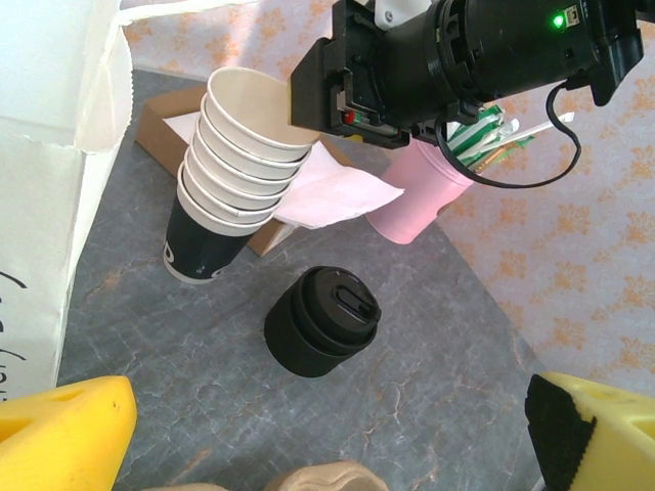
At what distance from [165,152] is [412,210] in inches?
13.40

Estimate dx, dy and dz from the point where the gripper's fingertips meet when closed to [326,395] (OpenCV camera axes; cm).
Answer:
(0.3, 11.2, 30.2)

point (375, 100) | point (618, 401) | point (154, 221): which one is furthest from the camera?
point (154, 221)

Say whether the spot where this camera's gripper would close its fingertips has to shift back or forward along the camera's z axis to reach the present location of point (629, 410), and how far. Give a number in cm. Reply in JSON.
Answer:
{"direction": "back", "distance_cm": 2.3}

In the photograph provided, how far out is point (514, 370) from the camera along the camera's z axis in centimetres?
58.0

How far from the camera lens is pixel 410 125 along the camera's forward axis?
0.804 ft

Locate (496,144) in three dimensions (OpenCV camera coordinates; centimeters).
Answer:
(23.1, -13.5, 53.1)

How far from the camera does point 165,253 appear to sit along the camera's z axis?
0.383 metres

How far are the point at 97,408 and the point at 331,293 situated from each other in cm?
28.3

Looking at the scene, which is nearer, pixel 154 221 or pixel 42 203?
pixel 42 203

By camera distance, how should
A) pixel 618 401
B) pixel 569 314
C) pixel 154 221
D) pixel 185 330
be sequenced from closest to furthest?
pixel 618 401, pixel 185 330, pixel 154 221, pixel 569 314

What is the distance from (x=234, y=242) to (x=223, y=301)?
0.082 meters

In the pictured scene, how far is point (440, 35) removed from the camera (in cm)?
20.0

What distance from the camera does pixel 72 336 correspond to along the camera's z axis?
311 millimetres

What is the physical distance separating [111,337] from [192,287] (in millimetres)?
88

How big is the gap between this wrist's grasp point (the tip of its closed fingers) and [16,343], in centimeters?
10.9

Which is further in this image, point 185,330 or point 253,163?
point 185,330

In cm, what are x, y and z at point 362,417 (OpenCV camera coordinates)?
(4.0, 17.1, 40.0)

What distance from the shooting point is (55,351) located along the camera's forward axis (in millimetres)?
139

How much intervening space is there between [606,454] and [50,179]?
0.119 m

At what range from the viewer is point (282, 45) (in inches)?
28.02

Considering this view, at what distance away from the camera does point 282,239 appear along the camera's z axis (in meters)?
0.499

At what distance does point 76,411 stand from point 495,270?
29.78 inches

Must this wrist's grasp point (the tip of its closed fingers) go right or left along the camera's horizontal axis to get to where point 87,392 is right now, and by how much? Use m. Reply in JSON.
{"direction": "left", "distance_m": 0.049}

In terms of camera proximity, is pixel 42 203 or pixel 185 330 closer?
pixel 42 203

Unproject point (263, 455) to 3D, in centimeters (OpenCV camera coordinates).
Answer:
(-4.9, 17.2, 32.9)

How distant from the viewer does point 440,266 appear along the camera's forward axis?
654mm
